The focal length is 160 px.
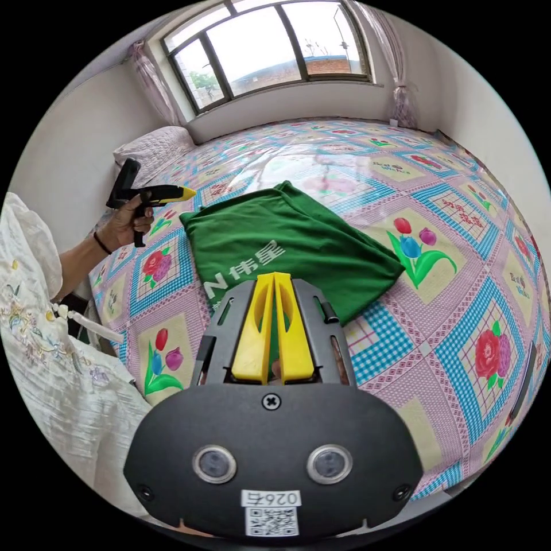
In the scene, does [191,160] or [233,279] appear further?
[191,160]

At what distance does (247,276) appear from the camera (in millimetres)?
274

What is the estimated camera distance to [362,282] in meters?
0.227

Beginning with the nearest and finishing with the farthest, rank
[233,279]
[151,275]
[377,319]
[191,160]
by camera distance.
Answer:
[377,319], [233,279], [151,275], [191,160]

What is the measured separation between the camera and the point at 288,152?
59.6 centimetres

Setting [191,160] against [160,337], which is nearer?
[160,337]

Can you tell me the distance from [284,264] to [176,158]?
7.014 ft

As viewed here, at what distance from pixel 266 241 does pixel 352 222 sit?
189 mm

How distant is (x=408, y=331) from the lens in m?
0.174

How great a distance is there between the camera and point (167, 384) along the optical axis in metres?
0.226

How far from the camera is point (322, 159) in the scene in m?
0.498

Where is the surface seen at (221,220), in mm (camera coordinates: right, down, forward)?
(-123, -135, 356)

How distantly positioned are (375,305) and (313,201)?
265 mm

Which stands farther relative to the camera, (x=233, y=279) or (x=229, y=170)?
(x=229, y=170)

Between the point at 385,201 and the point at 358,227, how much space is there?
13.6 cm

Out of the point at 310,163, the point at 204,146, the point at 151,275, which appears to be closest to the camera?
the point at 151,275

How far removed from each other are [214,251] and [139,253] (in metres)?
0.420

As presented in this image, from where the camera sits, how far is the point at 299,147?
0.616 metres

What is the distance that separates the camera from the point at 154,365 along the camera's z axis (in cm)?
25.1

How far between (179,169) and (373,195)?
1396 millimetres

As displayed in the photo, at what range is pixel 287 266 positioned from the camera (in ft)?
0.872

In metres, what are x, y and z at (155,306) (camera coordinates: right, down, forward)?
(-0.285, 0.068, 0.326)

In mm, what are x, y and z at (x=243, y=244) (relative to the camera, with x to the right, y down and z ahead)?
(-60, -68, 315)
